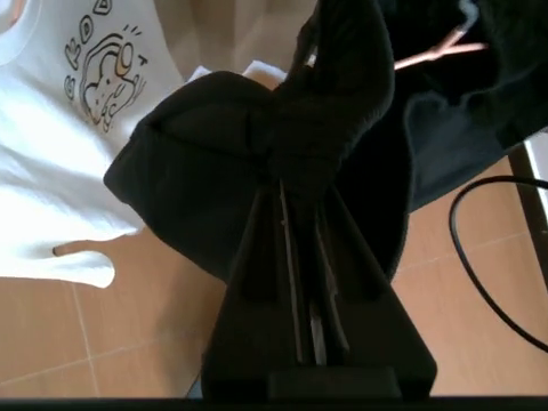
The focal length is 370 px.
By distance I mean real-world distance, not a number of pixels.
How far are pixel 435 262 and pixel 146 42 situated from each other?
123.0 centimetres

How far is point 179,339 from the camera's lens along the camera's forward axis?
1.25m

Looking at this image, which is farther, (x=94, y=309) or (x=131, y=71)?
(x=94, y=309)

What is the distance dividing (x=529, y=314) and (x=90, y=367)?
155.4cm

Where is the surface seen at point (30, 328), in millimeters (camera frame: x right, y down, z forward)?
(-785, 395, 1174)

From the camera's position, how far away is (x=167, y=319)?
4.109 feet

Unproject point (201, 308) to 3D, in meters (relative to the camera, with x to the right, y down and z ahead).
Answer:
(-0.250, 0.353, 1.272)

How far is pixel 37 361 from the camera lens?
1.16m

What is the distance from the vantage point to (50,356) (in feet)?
3.85

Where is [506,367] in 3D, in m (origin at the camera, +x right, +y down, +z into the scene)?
(0.847, 0.591, 1.365)

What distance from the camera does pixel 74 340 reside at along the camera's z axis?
1194 millimetres

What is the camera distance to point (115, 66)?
53.8cm

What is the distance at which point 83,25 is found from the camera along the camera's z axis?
0.43 m

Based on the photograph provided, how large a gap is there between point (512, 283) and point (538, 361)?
296 millimetres

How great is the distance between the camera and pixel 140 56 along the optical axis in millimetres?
582

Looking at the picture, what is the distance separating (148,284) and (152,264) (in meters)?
0.07

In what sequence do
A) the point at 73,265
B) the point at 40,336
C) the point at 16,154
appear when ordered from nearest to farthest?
1. the point at 16,154
2. the point at 73,265
3. the point at 40,336

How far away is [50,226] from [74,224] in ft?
0.11

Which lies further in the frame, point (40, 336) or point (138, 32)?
point (40, 336)

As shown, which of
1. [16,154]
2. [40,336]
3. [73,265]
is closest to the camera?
[16,154]

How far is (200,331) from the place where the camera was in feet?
4.12

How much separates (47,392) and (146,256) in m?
0.51

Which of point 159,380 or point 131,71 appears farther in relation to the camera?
point 159,380
